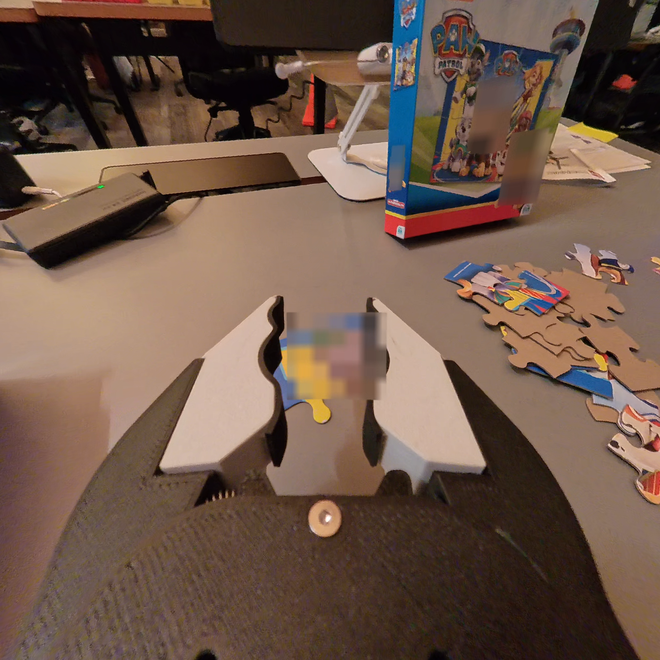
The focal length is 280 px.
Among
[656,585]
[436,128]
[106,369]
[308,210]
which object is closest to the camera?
[656,585]

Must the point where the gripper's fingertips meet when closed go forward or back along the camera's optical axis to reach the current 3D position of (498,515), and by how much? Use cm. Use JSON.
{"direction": "back", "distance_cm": 9.8}

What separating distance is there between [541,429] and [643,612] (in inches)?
3.48

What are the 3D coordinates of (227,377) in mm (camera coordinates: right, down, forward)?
(-32, 15, 86)

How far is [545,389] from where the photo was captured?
208 millimetres

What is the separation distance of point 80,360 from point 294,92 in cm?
389.6

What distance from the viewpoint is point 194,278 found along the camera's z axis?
26.0cm

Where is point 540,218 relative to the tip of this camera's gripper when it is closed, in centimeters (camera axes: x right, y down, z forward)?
(27.3, -13.1, 20.8)

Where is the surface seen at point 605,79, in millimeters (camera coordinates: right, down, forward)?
(1786, -1624, 1795)

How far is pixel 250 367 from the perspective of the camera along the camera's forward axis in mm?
90

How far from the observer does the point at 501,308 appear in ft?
0.818

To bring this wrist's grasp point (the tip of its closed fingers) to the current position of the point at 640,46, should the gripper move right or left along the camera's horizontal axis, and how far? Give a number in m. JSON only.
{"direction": "right", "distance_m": 1.897}

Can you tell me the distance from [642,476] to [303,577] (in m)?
0.240

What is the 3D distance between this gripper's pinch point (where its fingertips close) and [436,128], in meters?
0.213

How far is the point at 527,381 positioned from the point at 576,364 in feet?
0.133

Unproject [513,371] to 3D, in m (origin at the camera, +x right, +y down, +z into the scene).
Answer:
(0.143, 0.032, 0.216)

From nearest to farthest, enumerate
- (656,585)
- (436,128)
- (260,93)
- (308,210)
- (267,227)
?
(656,585)
(436,128)
(267,227)
(308,210)
(260,93)

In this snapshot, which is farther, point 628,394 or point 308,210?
point 308,210

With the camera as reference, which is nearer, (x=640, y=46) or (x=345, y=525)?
(x=345, y=525)

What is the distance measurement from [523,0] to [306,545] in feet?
1.247

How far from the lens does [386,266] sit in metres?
0.286

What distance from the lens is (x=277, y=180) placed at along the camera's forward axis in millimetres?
389

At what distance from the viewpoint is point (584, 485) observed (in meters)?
0.169

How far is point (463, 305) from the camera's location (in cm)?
25.7

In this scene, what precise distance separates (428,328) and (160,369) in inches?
8.41

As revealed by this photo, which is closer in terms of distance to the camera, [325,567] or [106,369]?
[325,567]

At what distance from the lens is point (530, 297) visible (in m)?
0.256
